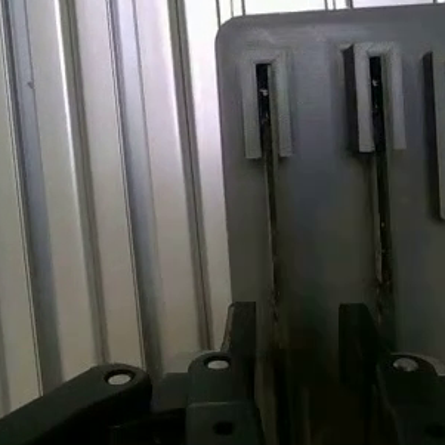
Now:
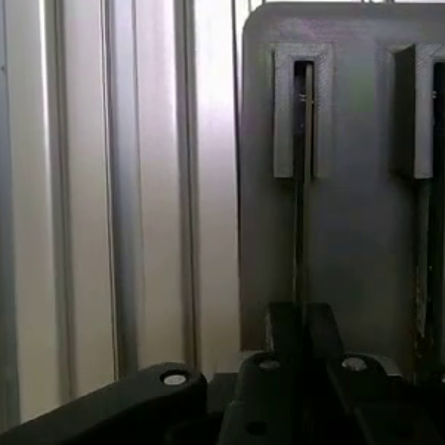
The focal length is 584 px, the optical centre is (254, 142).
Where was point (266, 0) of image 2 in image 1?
[237, 15]
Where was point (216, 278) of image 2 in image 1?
[218, 245]
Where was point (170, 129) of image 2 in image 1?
[173, 128]
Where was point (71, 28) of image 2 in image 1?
[85, 47]
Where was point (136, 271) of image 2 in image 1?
[152, 244]
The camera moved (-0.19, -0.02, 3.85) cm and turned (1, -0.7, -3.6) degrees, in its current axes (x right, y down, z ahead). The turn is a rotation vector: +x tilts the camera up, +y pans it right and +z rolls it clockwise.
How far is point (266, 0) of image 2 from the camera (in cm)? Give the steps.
Same point in image 1: (237, 15)
Lens distortion: small
Corrected for the turn = (237, 15) rotated by (-1, 0.7, 3.6) degrees = (252, 25)
Parallax in y = 25 - 0 = 25 px
Pixels from centre = 25 - 142 = -117 px
Depth = (focal length × move down - pixels from centre × move ahead) / parallax = (584 × (-0.02) - (-117) × 3.85) / 25 = (-11.68 - (-450.45)) / 25 = 438.77 / 25 = 17.6 cm
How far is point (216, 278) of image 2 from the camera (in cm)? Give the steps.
Same point in image 1: (218, 245)
Lens distortion: small
Corrected for the turn = (218, 245) rotated by (-1, 0.7, 3.6) degrees = (218, 253)
Parallax in y = 253 - 278 = -25 px
Pixels from centre = 253 - 142 = 111 px
Depth = (focal length × move down - pixels from centre × move ahead) / parallax = (584 × (-0.02) - 111 × 3.85) / (-25) = (-11.68 - 427.35) / (-25) = -439.03 / (-25) = 17.6 cm
